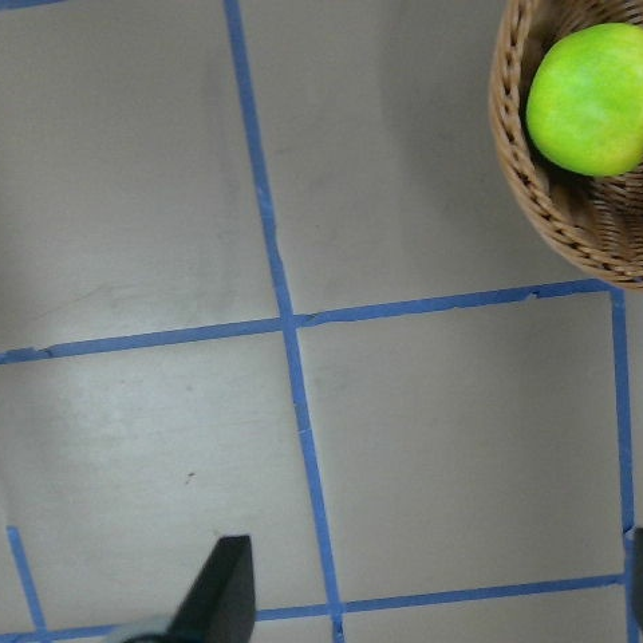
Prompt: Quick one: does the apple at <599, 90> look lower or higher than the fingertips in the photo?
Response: higher

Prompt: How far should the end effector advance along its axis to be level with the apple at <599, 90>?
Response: approx. 19.1 cm

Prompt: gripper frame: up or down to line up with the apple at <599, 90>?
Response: up

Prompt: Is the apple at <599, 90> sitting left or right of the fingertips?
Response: right

